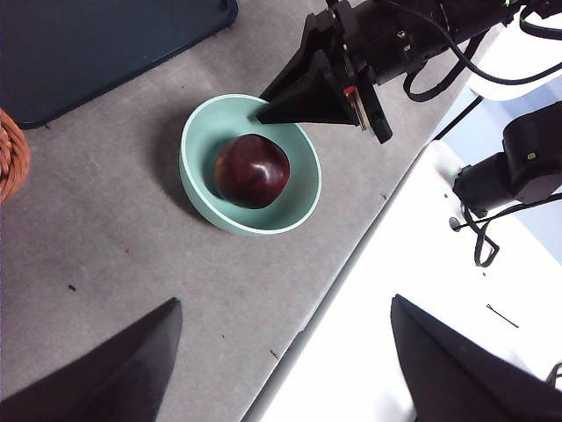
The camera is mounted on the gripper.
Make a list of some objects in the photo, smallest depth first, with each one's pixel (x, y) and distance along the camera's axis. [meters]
1. orange woven basket: [15, 151], 0.226 m
2. dark red apple: [251, 170], 0.310 m
3. dark gray tray: [57, 56], 0.315 m
4. mint green bowl: [220, 119], 0.338 m

